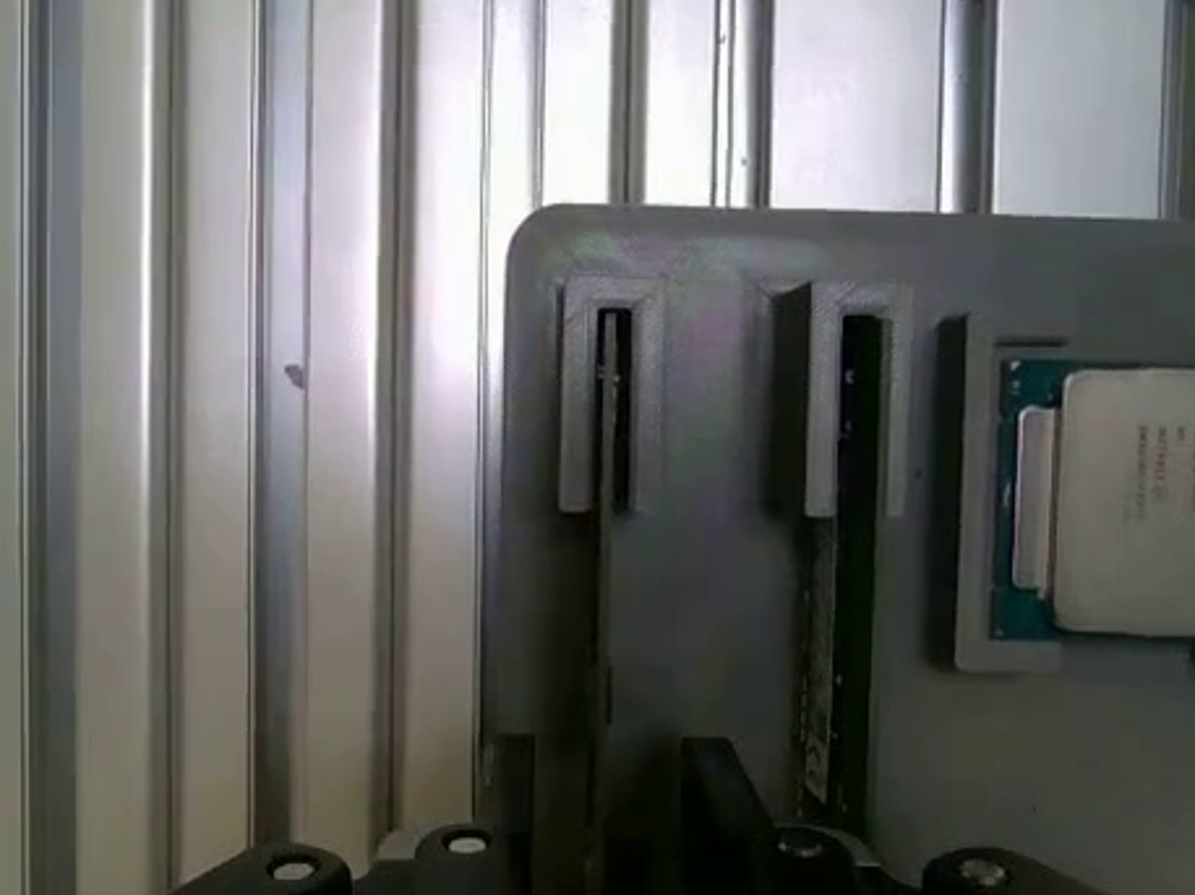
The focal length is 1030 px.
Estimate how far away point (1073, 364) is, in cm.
16.3
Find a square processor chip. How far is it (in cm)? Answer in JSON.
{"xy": [1157, 486], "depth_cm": 16.0}
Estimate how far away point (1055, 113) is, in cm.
18.0
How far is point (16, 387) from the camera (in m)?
0.182
